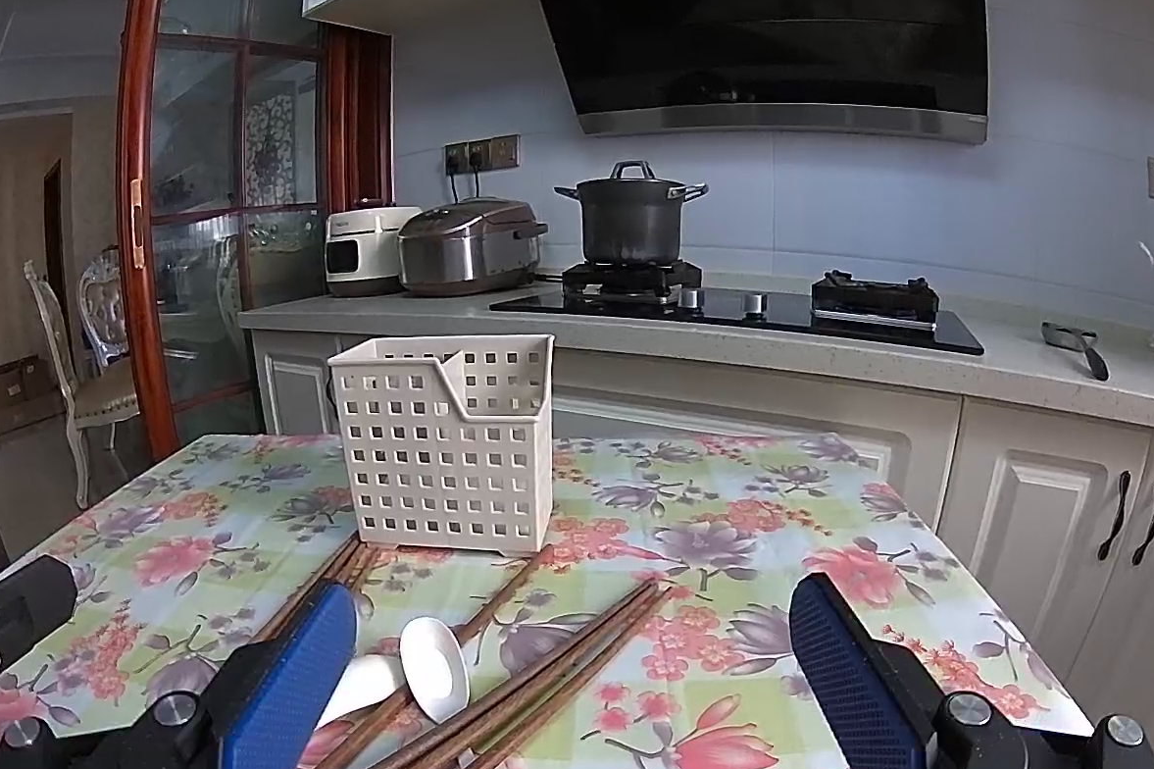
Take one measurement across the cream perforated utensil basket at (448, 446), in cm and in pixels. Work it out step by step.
Actual span ~ 16.3 cm
Edge pixels: (441, 336), (441, 547)
Span in pixels = 547 - 336 = 211 px
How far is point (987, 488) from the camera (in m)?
0.66
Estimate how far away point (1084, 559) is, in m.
0.60
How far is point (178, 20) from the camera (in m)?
1.08
